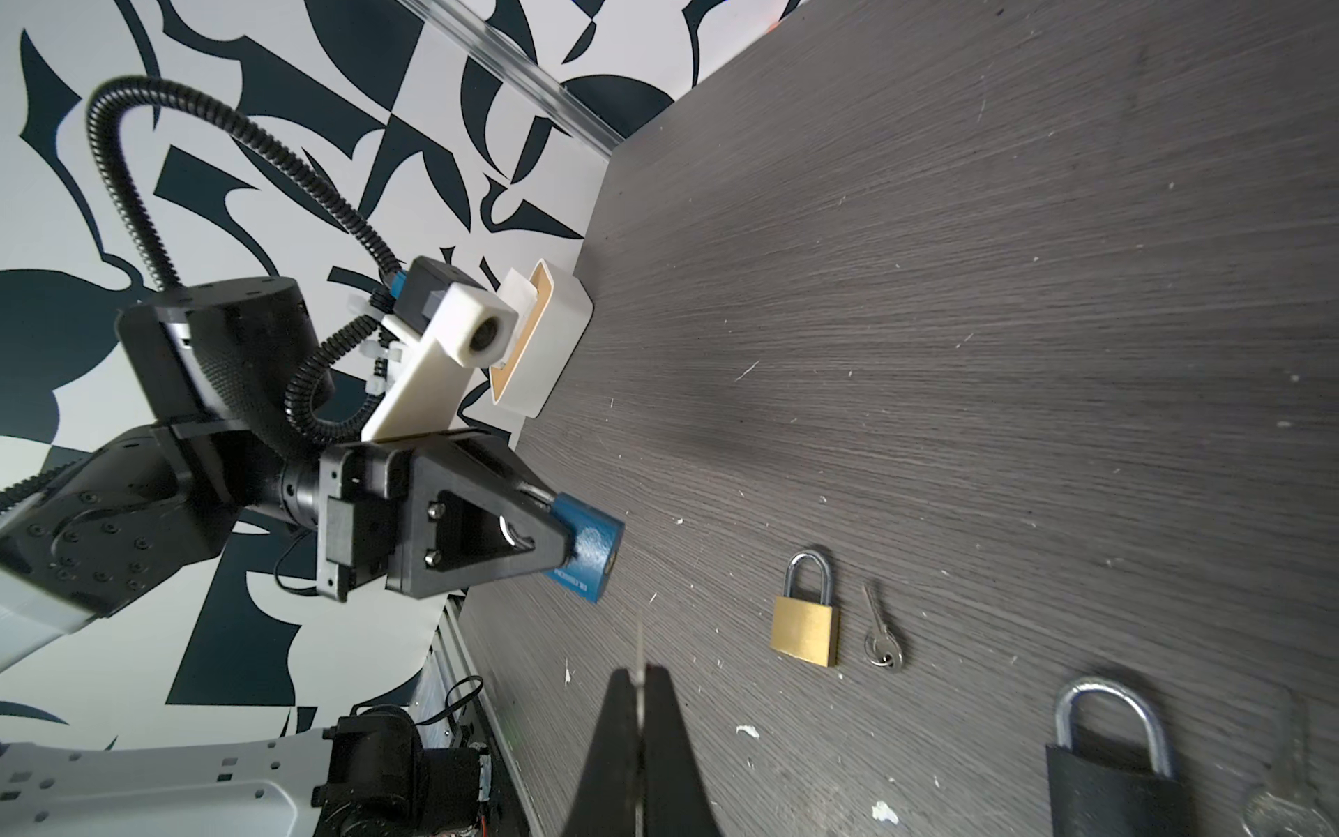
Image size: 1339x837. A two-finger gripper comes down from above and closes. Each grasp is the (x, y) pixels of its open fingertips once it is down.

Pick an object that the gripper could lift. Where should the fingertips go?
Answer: [[790, 531], [835, 704]]

